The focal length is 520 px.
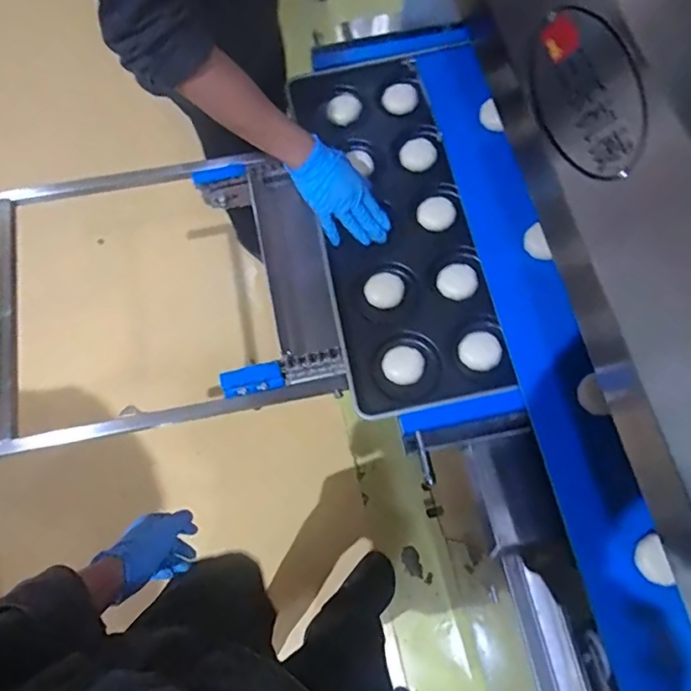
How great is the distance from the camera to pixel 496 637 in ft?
4.069

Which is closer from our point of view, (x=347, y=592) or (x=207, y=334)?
(x=347, y=592)

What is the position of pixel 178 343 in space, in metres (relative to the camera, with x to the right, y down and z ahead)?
(-0.554, -0.007, 1.729)

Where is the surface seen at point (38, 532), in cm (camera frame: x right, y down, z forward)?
(-76.3, 46.5, 130.1)

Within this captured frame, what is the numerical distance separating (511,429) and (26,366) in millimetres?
1602

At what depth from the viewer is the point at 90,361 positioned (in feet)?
5.692

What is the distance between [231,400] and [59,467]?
840 millimetres

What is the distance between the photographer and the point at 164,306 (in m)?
1.712

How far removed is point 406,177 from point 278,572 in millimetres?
974

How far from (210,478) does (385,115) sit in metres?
0.941

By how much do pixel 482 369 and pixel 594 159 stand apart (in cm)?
32.3

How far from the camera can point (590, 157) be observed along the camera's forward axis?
0.483 metres

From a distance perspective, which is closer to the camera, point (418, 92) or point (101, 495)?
point (418, 92)

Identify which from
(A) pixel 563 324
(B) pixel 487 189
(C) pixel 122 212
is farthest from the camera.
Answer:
(C) pixel 122 212

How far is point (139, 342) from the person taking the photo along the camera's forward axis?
5.698 feet

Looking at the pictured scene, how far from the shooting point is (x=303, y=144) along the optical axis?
2.305 ft

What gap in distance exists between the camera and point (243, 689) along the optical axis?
1.458 ft

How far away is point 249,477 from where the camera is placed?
4.377 feet

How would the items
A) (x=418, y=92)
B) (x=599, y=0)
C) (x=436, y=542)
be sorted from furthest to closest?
(x=436, y=542) → (x=418, y=92) → (x=599, y=0)

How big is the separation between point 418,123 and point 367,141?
9.0cm

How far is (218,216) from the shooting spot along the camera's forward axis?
63.22 inches

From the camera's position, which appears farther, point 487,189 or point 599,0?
point 487,189

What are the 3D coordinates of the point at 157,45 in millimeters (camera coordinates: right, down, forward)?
(-204, -324, 566)
